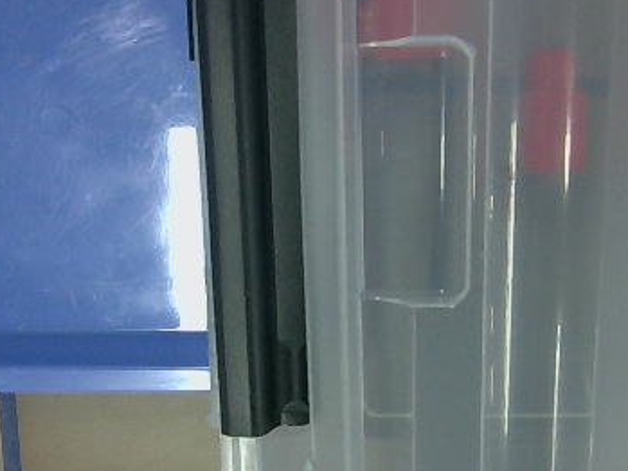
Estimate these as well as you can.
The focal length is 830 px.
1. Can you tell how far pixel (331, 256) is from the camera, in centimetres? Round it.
The camera is 27 cm from pixel (331, 256).
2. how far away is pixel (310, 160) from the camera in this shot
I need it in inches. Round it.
10 in or so.
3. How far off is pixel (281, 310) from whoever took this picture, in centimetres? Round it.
The camera is 27 cm from pixel (281, 310).
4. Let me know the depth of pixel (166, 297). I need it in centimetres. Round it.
Around 45 cm.
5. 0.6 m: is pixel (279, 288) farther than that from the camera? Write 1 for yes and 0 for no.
0
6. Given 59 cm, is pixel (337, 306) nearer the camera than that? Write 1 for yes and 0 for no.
1
